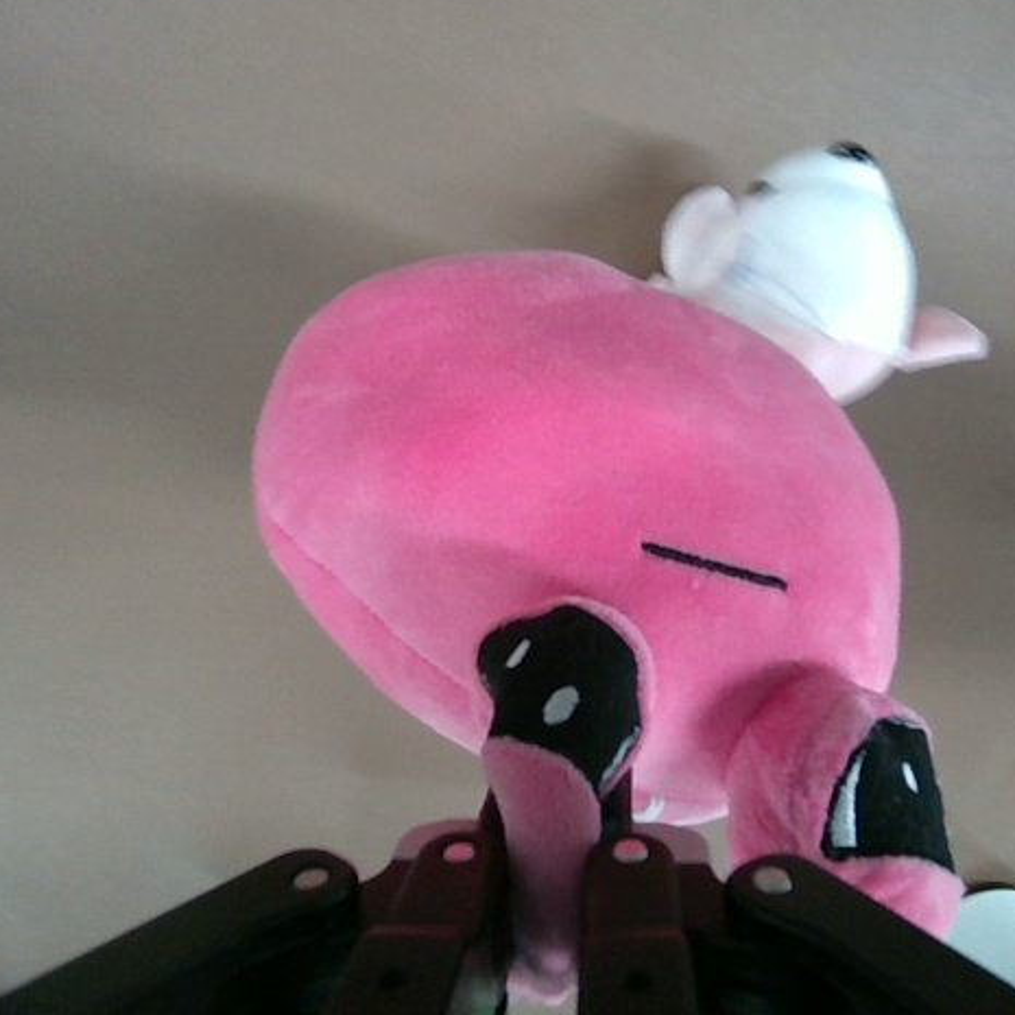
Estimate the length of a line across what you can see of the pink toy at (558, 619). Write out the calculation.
Real size ≈ 13.0 cm
Opposite edges: (352, 656), (898, 559)
Size in pixels = √((898 − 352)² + (656 − 559)²) = 555 px
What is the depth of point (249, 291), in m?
0.45
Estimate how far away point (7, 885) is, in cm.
59.5
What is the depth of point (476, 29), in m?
0.41
